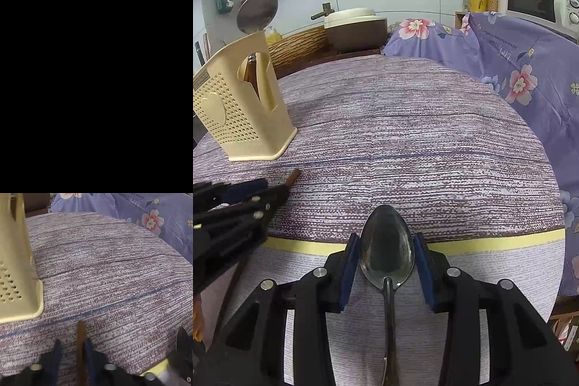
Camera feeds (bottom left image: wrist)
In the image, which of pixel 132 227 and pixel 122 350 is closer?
pixel 122 350

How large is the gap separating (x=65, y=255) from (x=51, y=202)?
53.3 centimetres

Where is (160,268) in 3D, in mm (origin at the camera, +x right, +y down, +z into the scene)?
(118, -41, 219)

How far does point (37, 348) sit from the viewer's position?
112 millimetres

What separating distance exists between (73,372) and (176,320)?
14.5 cm

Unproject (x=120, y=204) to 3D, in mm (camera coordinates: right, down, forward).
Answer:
(180, -568, 729)

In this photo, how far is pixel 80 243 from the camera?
0.820 ft

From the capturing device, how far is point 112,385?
0.189 feet

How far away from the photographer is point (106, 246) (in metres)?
0.249

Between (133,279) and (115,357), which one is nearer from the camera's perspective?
(115,357)

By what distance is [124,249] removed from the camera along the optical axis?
0.814 ft

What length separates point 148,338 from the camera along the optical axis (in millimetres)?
133

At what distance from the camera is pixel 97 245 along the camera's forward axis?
24.7cm

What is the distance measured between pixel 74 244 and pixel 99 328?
17.7 centimetres

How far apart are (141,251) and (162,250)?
0.069m

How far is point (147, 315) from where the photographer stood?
153 millimetres

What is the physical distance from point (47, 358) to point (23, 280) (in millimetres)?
67

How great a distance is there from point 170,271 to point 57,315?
0.211 m

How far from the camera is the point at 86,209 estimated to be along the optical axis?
58.4cm

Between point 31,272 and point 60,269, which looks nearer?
point 31,272

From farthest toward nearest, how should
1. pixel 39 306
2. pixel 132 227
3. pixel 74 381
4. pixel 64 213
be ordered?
pixel 64 213, pixel 132 227, pixel 39 306, pixel 74 381

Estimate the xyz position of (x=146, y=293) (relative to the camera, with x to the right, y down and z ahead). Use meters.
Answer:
(0.072, 0.003, 0.177)

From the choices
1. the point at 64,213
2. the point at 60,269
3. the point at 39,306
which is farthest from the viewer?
the point at 64,213
